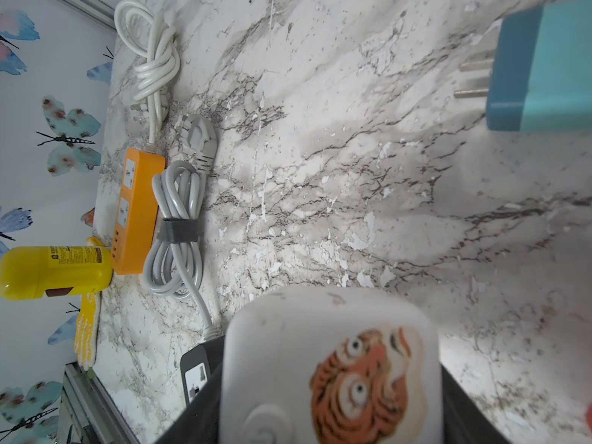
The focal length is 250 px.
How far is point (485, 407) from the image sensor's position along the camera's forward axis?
0.113 m

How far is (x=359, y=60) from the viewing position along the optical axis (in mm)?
175

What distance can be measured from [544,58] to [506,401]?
0.139 m

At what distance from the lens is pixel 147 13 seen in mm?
363

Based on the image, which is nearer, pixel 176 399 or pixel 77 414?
pixel 176 399

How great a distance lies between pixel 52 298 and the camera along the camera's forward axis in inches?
24.17

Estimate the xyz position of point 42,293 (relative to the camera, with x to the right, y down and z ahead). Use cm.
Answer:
(-37.5, 9.9, 42.5)

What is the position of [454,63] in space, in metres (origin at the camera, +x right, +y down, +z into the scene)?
(0.089, -0.083, 0.133)

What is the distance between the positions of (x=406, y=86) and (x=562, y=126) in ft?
0.268

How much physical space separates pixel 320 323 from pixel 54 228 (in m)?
0.761

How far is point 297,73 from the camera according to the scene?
21.4 cm

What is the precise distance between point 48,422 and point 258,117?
31.11 inches

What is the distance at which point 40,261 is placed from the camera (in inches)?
16.45

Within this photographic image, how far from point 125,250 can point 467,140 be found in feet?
1.317

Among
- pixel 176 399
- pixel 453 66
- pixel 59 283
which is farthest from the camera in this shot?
pixel 59 283

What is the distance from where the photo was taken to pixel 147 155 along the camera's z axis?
1.164 feet

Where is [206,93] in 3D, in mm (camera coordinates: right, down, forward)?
(-104, -143, 315)

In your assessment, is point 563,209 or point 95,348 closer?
point 563,209

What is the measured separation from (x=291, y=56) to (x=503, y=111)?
17.8 cm

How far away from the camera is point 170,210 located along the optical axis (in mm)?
270

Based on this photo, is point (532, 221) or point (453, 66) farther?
point (453, 66)

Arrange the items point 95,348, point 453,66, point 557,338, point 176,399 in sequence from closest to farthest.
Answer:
point 557,338, point 453,66, point 176,399, point 95,348

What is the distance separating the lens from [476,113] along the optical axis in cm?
12.4
